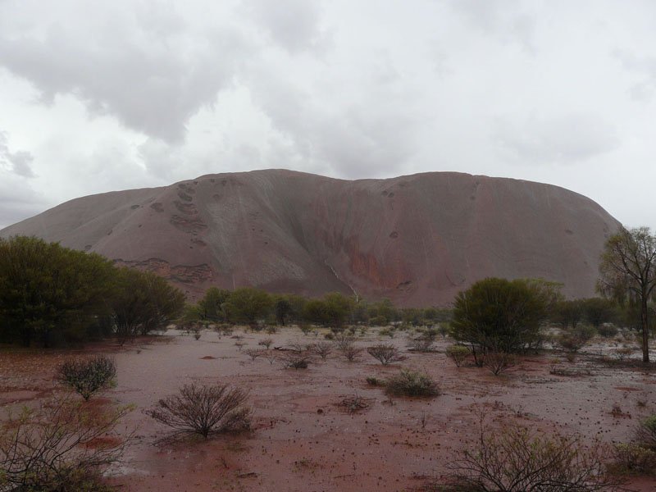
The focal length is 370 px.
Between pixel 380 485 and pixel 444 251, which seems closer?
pixel 380 485

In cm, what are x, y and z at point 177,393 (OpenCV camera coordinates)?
(-361, 353, 884)

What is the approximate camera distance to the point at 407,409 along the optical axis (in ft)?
25.9

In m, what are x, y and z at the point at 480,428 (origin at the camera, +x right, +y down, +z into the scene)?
(2.58, 3.08, 6.22)

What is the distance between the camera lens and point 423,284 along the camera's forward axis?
68.9 m

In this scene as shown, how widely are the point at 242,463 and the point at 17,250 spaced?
14.9 m

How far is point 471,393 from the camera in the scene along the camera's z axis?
9469 mm

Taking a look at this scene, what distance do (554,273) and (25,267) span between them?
249 feet

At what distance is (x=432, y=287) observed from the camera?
67.9 meters

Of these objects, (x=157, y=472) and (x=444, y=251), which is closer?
(x=157, y=472)

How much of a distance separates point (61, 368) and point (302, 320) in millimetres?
29814

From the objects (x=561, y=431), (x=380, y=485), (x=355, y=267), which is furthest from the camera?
(x=355, y=267)

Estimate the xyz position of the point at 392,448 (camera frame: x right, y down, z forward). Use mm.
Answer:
(1000, 3139, 5723)

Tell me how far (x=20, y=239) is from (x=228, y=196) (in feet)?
213

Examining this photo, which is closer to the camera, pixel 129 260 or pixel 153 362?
pixel 153 362

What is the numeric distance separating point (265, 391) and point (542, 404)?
657cm

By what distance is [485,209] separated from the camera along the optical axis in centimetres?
7706

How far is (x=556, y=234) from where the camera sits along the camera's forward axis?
74.1 meters

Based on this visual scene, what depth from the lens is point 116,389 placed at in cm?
898

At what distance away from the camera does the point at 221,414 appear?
6109 mm

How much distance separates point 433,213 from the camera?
77.6 meters

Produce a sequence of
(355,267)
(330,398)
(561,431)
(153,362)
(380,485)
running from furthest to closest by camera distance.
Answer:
(355,267)
(153,362)
(330,398)
(561,431)
(380,485)

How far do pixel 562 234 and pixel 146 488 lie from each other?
280 ft
